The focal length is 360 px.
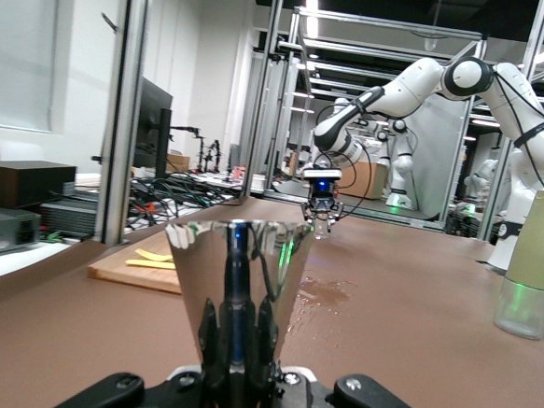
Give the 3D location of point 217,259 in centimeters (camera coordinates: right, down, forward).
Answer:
(-1.4, 1.5, 9.6)

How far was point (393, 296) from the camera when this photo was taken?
2.174ft

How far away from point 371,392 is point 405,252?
1082 mm

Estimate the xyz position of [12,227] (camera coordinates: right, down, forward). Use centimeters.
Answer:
(-41.2, 3.7, 56.5)

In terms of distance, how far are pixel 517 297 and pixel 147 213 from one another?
835mm

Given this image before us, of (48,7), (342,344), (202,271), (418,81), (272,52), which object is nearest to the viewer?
(202,271)

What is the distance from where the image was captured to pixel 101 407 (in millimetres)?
94

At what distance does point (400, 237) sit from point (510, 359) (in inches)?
36.05

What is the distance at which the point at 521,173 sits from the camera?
3.335ft

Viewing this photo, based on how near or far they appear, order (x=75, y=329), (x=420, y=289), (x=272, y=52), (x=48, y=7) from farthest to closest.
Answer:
(x=48, y=7), (x=272, y=52), (x=420, y=289), (x=75, y=329)

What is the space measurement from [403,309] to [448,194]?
1952 mm

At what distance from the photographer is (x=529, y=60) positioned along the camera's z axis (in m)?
1.59

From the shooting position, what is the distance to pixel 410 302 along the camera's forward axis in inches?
25.31

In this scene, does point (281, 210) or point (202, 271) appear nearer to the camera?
point (202, 271)

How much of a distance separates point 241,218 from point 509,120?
0.83 m

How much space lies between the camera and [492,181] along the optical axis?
1.67m

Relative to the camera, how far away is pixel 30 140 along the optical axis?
2.61 meters

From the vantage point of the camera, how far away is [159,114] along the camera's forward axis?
1.40 metres

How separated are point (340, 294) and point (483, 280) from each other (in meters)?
0.50

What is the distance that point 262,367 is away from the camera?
99 mm

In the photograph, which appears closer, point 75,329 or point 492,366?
point 75,329

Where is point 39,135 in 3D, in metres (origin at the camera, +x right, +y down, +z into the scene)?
(-1.733, -0.507, 2.682)

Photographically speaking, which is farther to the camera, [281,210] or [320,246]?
[281,210]
